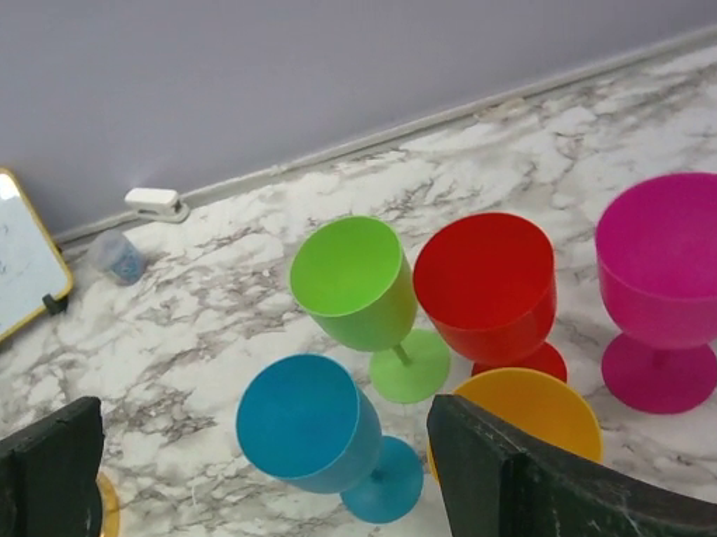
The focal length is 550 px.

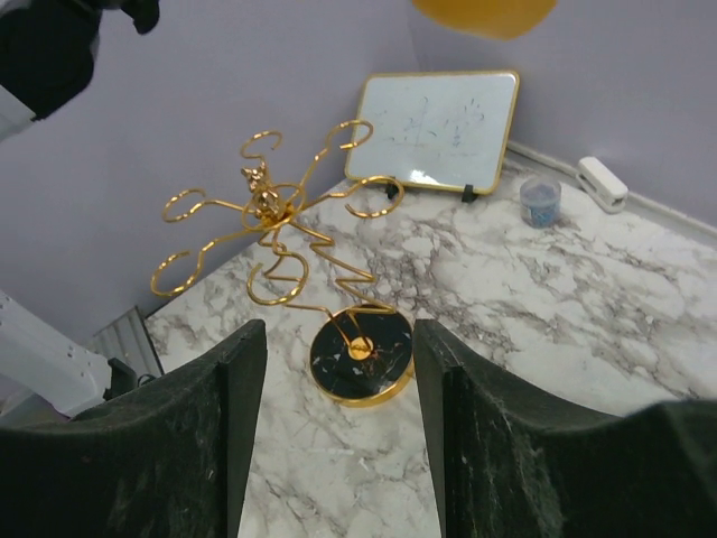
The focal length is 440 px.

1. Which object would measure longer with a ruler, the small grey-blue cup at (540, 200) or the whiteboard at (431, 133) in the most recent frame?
the whiteboard
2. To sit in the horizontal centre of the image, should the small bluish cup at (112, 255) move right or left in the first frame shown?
right
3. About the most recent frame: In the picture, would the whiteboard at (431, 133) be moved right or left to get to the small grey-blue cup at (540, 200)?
right
